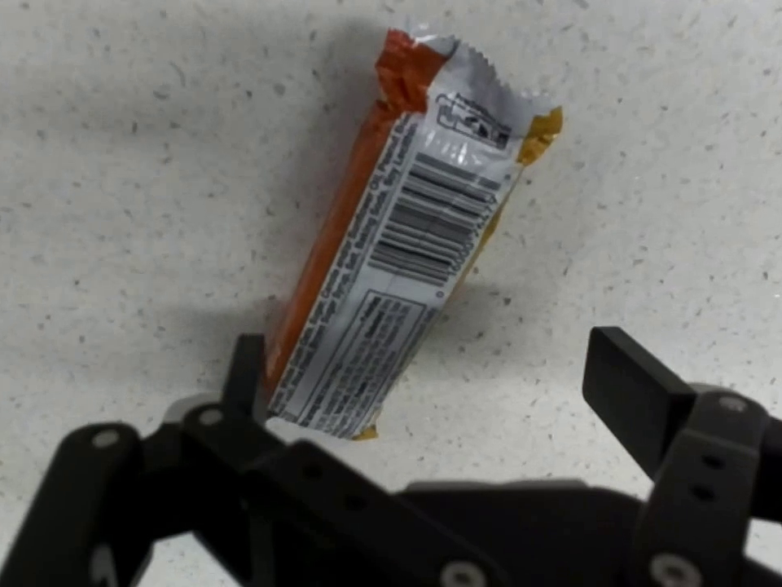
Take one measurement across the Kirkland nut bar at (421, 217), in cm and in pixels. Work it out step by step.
Physical span ≈ 11.5 cm
Endpoints: (338, 436), (483, 57)
Apparent span = sqrt((483 - 338)^2 + (436 - 57)^2) = 406 px
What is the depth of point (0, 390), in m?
0.208
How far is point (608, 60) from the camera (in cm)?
15.5
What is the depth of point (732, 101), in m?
0.160
